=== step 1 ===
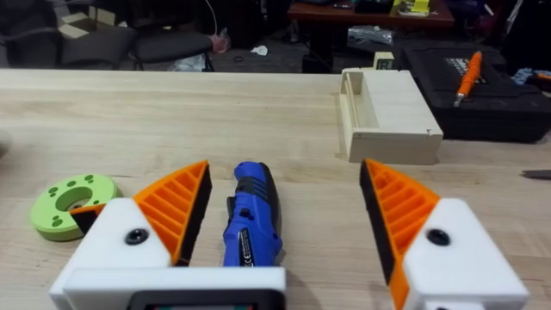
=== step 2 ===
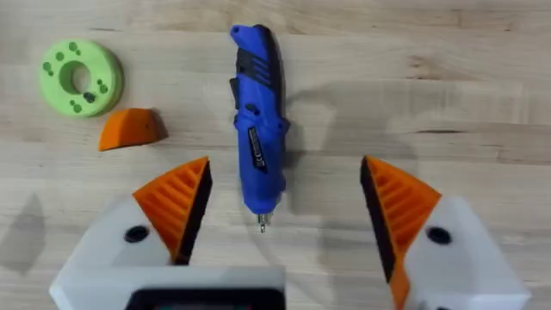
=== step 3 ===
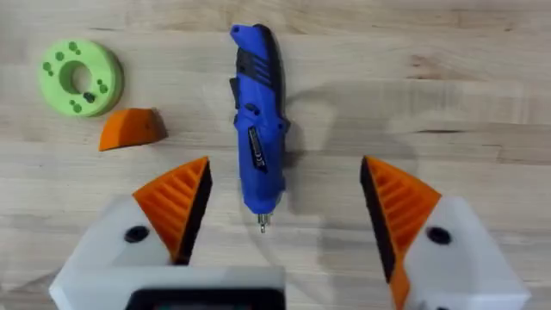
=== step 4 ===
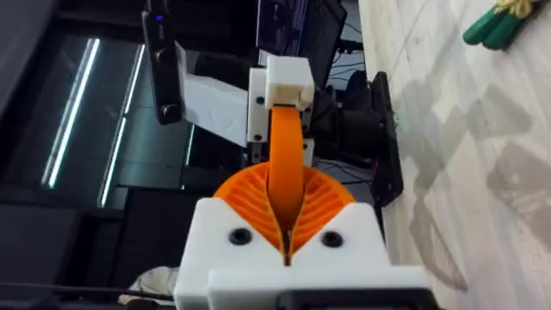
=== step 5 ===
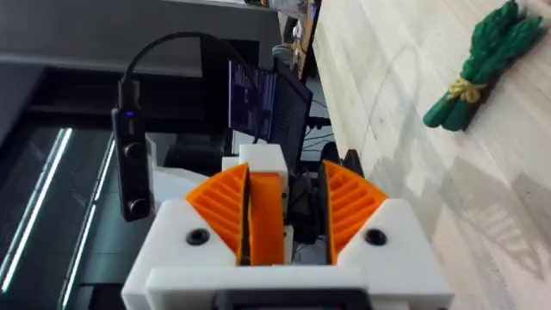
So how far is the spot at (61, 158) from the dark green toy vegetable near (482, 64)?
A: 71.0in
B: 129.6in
B: 129.6in
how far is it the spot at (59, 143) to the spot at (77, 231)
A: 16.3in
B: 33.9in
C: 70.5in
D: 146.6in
B: 33.9in
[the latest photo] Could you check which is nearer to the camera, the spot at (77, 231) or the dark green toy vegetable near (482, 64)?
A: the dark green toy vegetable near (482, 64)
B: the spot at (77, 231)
A: the dark green toy vegetable near (482, 64)
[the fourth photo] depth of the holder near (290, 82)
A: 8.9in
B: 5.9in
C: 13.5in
A: 8.9in
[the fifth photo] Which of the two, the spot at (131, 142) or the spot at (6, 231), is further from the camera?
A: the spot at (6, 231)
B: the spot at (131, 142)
A: the spot at (6, 231)
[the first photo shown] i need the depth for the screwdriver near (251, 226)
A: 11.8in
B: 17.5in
A: 11.8in
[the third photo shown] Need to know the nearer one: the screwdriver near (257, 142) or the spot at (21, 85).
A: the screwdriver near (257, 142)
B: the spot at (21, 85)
A: the screwdriver near (257, 142)
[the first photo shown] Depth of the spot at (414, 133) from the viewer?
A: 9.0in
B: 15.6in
B: 15.6in
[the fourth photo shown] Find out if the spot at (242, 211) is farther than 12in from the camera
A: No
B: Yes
A: No
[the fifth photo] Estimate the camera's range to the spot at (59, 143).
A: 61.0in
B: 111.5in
B: 111.5in
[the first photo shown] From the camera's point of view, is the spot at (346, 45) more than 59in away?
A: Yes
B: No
A: Yes
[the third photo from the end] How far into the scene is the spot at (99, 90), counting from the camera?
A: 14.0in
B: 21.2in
A: 14.0in
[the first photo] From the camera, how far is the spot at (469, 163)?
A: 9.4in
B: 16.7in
B: 16.7in
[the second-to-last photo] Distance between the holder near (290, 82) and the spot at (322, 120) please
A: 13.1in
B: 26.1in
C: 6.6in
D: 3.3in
C: 6.6in
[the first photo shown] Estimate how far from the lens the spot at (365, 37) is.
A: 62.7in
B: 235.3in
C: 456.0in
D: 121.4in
D: 121.4in
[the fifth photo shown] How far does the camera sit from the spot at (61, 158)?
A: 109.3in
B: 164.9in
A: 109.3in
